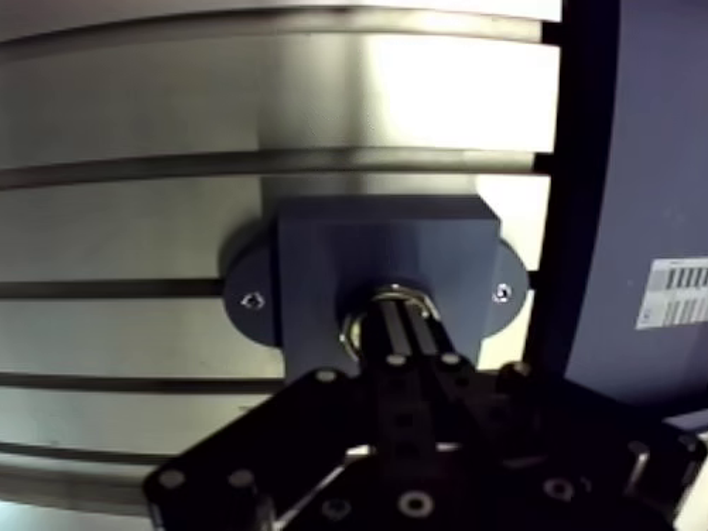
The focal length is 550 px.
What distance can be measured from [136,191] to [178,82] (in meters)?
0.044

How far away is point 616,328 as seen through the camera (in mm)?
227

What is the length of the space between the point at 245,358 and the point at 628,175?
0.174m

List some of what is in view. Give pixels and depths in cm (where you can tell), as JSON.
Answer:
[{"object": "blue-grey housing", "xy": [321, 254], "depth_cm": 17.7}, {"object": "slotted table", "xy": [60, 154], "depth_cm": 17.5}, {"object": "bearing", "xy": [351, 335]}]

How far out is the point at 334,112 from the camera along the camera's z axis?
180 mm

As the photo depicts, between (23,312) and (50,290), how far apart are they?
0.060ft

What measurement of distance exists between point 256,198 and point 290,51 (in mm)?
54

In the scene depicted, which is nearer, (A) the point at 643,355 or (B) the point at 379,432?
(B) the point at 379,432

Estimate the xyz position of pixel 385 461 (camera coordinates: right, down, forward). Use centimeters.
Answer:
(0.6, 3.6, 9.5)

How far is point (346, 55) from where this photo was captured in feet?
0.565

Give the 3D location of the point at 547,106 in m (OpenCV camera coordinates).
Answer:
(0.072, -0.058, 0.185)

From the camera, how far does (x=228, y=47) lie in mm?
167

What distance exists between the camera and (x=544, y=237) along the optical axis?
214 mm

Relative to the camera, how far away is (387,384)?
0.413ft

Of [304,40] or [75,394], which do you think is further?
[75,394]

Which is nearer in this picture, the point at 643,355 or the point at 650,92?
the point at 650,92

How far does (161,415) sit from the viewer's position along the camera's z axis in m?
0.234

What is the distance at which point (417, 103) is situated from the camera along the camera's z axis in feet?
0.595
